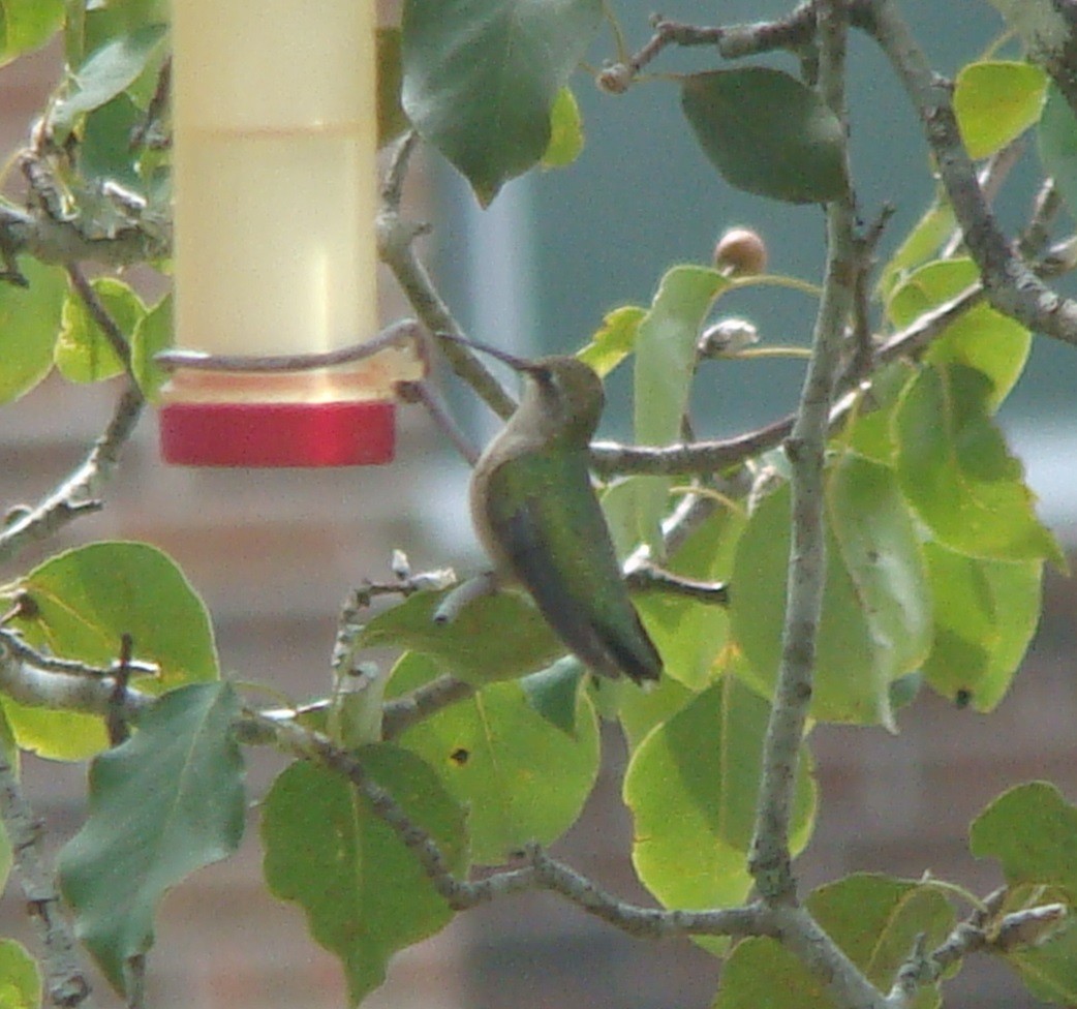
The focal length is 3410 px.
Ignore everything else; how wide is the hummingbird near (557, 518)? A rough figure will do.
1 inch
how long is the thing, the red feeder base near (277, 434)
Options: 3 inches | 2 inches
2 inches
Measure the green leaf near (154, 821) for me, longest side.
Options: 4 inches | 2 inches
2 inches
